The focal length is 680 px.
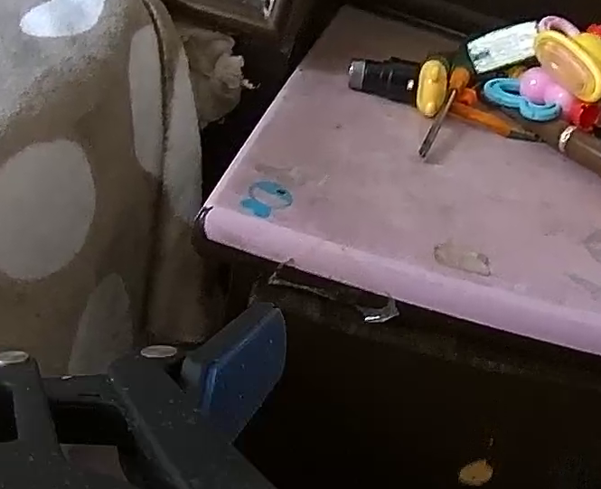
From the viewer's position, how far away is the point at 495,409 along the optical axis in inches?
12.61

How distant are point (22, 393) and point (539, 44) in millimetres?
402

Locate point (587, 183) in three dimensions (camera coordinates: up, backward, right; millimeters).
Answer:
(35, -382, 172)

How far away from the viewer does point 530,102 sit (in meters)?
0.416

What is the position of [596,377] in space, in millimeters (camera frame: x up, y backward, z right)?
(-66, -296, 137)

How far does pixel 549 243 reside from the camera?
0.313 meters

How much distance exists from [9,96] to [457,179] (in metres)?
0.225

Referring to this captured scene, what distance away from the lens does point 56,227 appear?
27.5 centimetres

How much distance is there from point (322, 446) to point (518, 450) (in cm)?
10.4

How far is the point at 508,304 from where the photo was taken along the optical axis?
0.271m

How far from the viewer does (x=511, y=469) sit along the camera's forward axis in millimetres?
344

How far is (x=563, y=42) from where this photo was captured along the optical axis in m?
0.394

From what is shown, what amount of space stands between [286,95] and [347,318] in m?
0.147

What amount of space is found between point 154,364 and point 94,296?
21.9 cm

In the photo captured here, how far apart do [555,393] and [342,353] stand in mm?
104

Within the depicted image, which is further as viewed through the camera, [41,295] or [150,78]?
[150,78]

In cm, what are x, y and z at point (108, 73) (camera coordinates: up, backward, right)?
(8.1, -32.1, -9.8)

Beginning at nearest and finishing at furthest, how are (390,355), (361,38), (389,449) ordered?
(390,355)
(389,449)
(361,38)

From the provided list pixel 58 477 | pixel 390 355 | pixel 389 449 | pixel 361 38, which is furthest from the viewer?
pixel 361 38

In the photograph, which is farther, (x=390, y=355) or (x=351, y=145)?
(x=351, y=145)

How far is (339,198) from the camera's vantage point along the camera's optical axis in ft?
1.000

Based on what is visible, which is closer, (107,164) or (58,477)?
(58,477)

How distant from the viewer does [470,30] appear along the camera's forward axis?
562 mm
